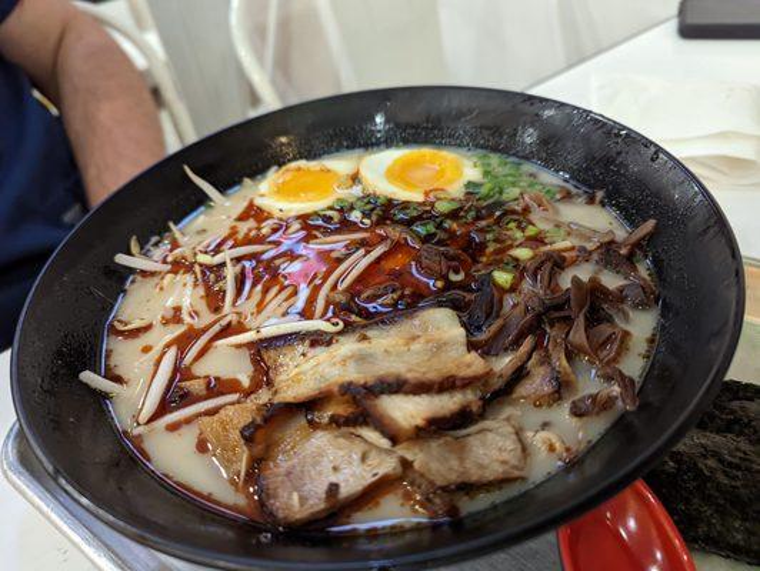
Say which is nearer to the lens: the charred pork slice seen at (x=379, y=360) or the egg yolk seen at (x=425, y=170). The charred pork slice.
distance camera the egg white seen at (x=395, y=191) 0.411m.
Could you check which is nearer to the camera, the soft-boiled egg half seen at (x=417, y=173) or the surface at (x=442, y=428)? The surface at (x=442, y=428).
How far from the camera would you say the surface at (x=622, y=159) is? 0.369m.
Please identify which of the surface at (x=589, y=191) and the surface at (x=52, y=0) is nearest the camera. The surface at (x=589, y=191).
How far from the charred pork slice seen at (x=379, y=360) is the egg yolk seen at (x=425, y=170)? 0.136m.
